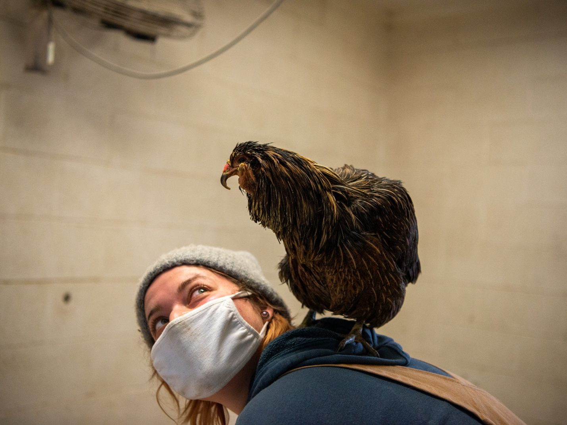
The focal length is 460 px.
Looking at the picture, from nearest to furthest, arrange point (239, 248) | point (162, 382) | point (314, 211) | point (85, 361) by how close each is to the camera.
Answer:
point (314, 211)
point (162, 382)
point (85, 361)
point (239, 248)

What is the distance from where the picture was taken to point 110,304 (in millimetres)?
1941

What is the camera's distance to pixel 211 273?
43.1 inches

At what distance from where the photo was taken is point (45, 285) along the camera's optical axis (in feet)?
5.87

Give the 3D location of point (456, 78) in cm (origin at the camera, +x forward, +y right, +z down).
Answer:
(255, 97, -75)

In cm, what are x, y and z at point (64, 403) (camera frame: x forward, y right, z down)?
(183, -87, 76)

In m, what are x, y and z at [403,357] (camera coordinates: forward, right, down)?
(0.96, 0.25, 0.30)

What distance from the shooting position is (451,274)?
101 inches

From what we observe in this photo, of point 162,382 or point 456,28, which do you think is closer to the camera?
point 162,382

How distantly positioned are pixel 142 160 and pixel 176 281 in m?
1.10

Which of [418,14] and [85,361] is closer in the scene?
[85,361]

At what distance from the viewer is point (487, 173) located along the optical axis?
2440 mm

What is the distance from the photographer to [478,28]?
2.45m

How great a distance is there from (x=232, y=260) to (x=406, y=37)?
2.18 meters

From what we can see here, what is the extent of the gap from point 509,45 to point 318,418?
2.33 metres

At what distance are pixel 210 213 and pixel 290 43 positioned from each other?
1.04 m

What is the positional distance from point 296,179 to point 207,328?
401 mm

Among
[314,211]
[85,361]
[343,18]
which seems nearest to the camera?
[314,211]

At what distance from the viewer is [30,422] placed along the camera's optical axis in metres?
1.75

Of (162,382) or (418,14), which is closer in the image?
(162,382)

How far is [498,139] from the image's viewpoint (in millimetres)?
2404

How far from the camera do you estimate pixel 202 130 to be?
2178 millimetres

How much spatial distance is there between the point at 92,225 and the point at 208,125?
0.70 m
